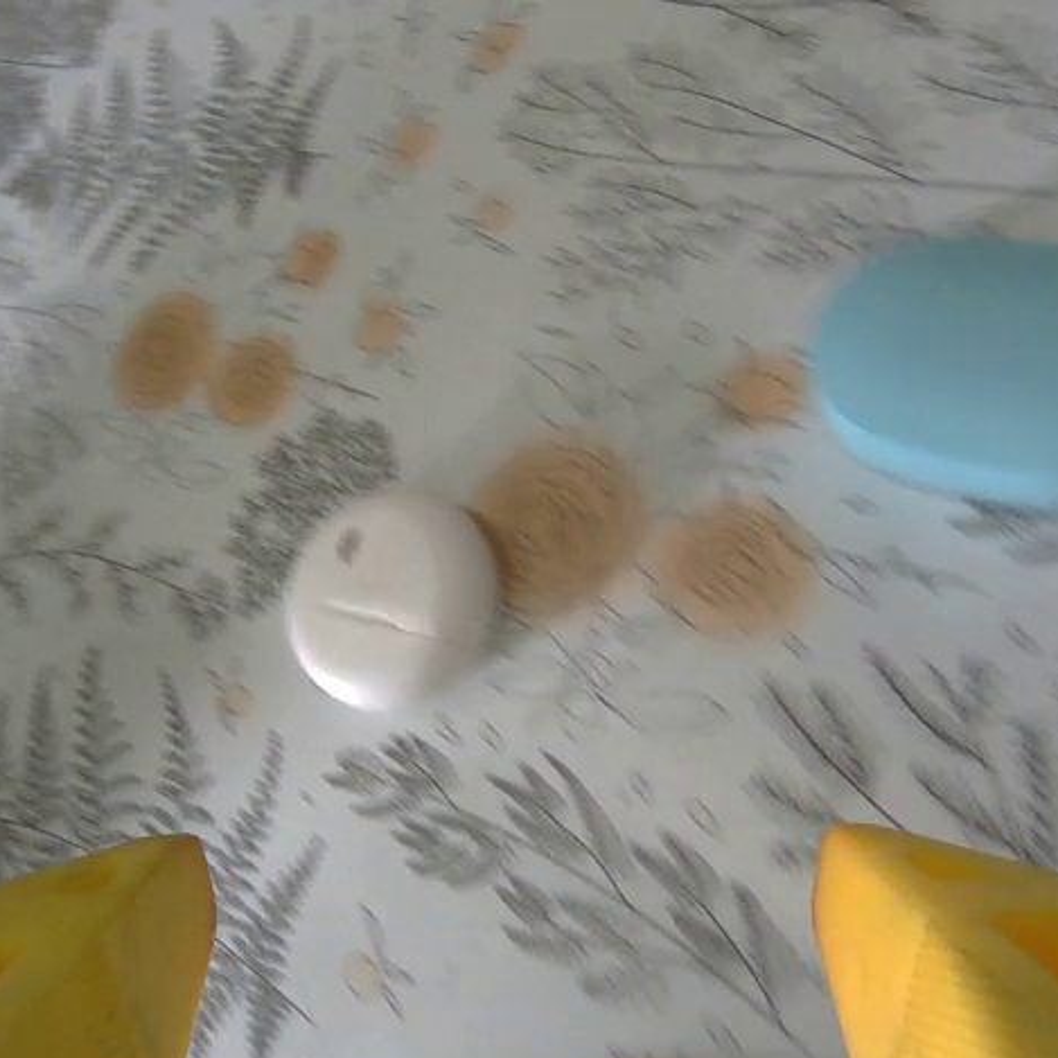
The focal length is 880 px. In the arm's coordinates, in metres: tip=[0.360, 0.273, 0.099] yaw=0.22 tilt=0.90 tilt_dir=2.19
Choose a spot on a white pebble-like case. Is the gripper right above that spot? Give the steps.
White pebble-like case: at (393, 596)
Spot straight below the gripper: (710, 873)
Error right in the picture ≈ -0.054 m
Error up in the picture ≈ 0.055 m
Picture right, in the arm's axes = (cos(yaw), sin(yaw)) = (cos(0.22), sin(0.22)) = (0.976, 0.218)
Picture up, in the arm's axes = (-sin(yaw), cos(yaw)) = (-0.218, 0.976)
Move = error right × picture right + error up × picture up = -0.054 × (0.976, 0.218) + 0.055 × (-0.218, 0.976) = (-0.065, 0.042) m
New position = tip + move = (0.360, 0.273) + (-0.065, 0.042) = (0.295, 0.315) m
Length of the move = √((-0.065)² + 0.042²) = 0.077 m
Lined up (within 0.02 m)? 0.077 ≥ 0.02, so no
